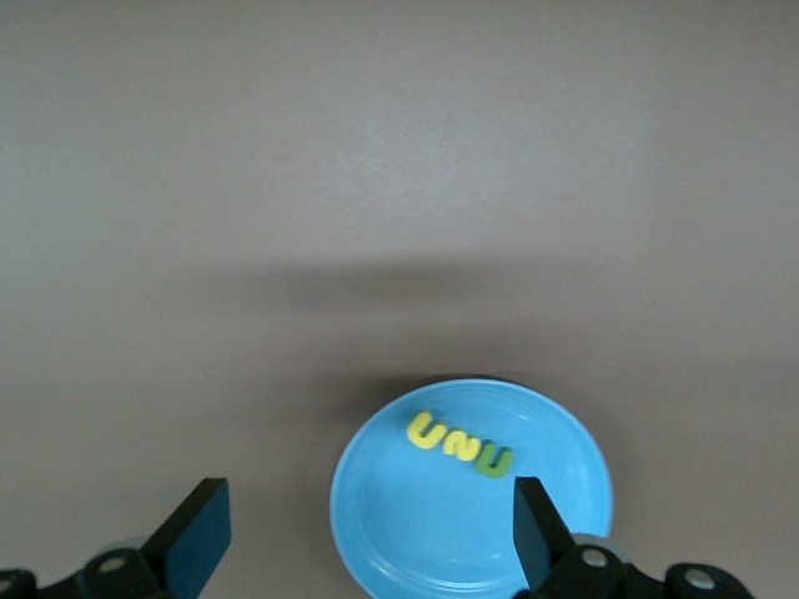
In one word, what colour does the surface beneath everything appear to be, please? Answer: Grey
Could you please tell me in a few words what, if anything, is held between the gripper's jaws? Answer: Nothing, they're open
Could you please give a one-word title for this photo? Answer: Letters
To point the jaws dead-on at the blue plate at pixel (412, 538), how much should they move horizontally and vertically in the gripper frame in cm? A rough figure will do. Answer: 2 cm right, then 13 cm down
